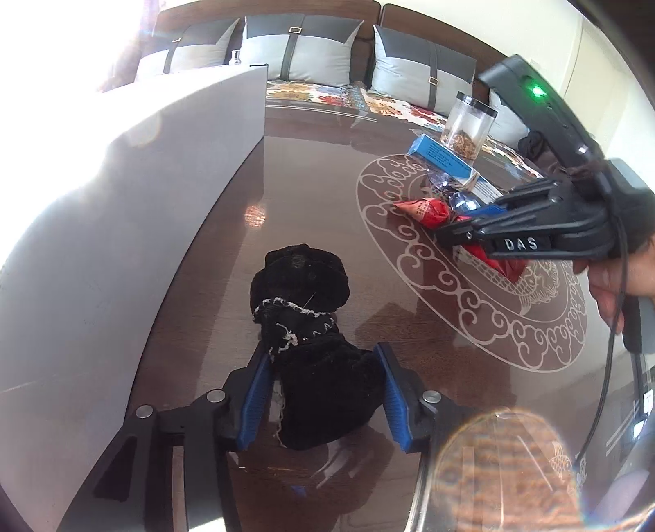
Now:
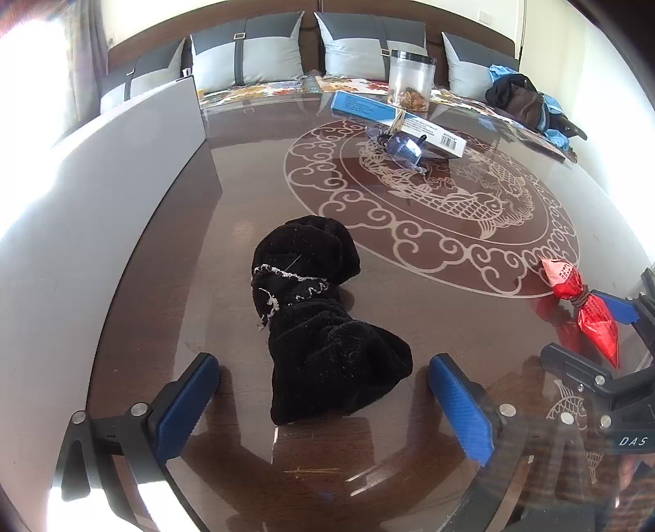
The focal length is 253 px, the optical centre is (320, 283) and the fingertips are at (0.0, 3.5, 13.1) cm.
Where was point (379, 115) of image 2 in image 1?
[455, 171]
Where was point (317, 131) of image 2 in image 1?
[382, 162]
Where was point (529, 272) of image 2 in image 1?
[549, 350]
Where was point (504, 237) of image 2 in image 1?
[535, 314]
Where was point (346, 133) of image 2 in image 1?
[410, 172]
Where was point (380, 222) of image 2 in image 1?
[449, 287]
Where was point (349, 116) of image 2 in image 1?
[422, 160]
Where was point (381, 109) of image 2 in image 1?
[457, 165]
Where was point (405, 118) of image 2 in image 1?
[478, 180]
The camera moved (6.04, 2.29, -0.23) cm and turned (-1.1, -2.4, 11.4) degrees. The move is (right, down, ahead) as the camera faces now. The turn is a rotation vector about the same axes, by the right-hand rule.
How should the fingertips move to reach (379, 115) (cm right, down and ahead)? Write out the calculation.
Same point in image 1: (455, 171)
Lens distortion: too large to triangulate
Depth ≈ 19.3 cm
Right of the camera ≈ 5.5 cm
Down from the camera ≈ -15.7 cm
From the fingertips = (right, down, depth) - fingertips = (5.5, -15.7, 19.3) - (0.0, 3.5, 13.1) = (5.5, -19.2, 6.2) cm
Between the fingers? no
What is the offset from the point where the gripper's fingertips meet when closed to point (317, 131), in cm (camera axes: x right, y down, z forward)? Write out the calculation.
Same point in image 1: (382, 162)
Lens distortion: too large to triangulate
Depth ≈ 27.5 cm
Right of the camera ≈ -0.5 cm
Down from the camera ≈ -19.0 cm
From the fingertips = (right, down, depth) - fingertips = (-0.5, -19.0, 27.5) - (0.0, 3.5, 13.1) = (-0.5, -22.5, 14.4) cm
Between the fingers? no
